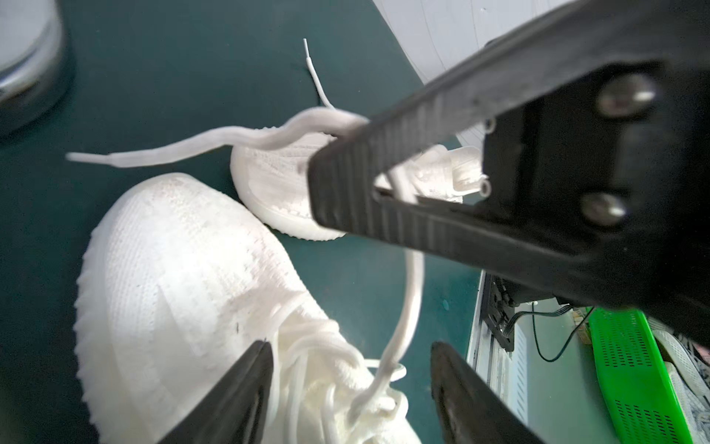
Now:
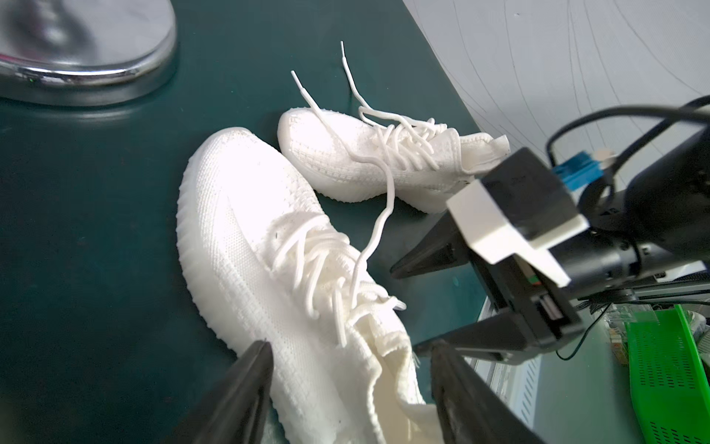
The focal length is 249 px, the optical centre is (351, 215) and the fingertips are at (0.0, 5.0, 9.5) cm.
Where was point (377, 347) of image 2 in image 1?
out of view
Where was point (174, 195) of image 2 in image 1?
[70, 293]
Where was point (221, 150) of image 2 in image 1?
[144, 214]
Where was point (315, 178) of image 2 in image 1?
[284, 221]
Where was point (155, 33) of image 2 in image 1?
[25, 34]
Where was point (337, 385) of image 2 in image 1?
out of view
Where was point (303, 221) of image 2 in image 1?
[275, 303]
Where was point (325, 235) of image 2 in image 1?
[309, 325]
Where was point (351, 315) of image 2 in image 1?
[350, 440]
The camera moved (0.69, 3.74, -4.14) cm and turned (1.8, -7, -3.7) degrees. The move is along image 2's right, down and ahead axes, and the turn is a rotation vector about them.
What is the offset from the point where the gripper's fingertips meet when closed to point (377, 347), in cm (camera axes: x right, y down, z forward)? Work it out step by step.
Same point in image 1: out of view, so can't triangulate
Estimated depth ~ 13.2 cm
Right of the camera ~ 1.4 cm
Down from the camera ~ 6.6 cm
Offset = (right, down, depth) - fingertips = (1.4, 6.6, 13.2) - (0.0, 5.0, 9.5) = (1.4, 1.6, 3.7) cm
Between the fingers? no
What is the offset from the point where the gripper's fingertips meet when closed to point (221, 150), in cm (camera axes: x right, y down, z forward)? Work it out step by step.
Same point in image 1: (144, 214)
Lens distortion: small
Without the rotation = (144, 214) rotated by (-1.8, 7, 3.7) degrees = (191, 210)
Parallax in y = 210 - 150 = 60 px
Pixels from centre = 210 - 215 = -5 px
Depth = (focal length * move down - pixels from centre * move ahead) / parallax = (249 * 3.74 - (-5) * (-4.14)) / 60 = (931.26 - 20.7) / 60 = 910.56 / 60 = 15.2 cm
Right of the camera ~ -7.9 cm
Down from the camera ~ -3.7 cm
Offset = (right, down, depth) - fingertips = (-7.9, -3.7, 15.2) - (0.0, 5.0, 9.5) = (-7.9, -8.7, 5.7) cm
Between the fingers? no
